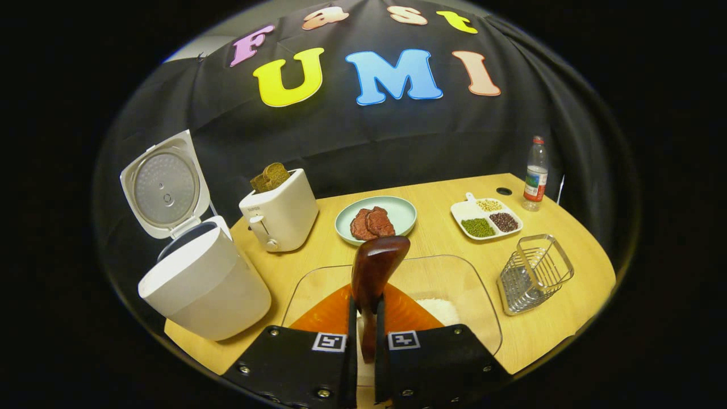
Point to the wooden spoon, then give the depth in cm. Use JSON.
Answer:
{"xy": [375, 267], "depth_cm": 9.1}

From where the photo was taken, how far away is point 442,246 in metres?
0.341

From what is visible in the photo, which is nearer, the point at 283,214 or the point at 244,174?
the point at 283,214

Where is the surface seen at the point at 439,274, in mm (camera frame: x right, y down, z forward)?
(131, 134, 281)

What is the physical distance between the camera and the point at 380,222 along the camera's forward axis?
1.397 ft

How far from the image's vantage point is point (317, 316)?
0.289ft

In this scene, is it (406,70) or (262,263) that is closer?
(262,263)

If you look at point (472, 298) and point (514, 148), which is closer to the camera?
point (472, 298)

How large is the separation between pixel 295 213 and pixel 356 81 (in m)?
0.593

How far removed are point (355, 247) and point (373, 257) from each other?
322 mm

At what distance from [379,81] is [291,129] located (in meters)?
0.412

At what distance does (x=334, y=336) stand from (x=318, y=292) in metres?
0.266

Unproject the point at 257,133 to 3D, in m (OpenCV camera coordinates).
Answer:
(-0.462, -0.359, 0.632)

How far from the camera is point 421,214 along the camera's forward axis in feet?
1.506

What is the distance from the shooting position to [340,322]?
0.083 meters

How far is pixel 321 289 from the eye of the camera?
304 mm

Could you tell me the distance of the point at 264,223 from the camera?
36.5 cm

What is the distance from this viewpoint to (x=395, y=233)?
404mm
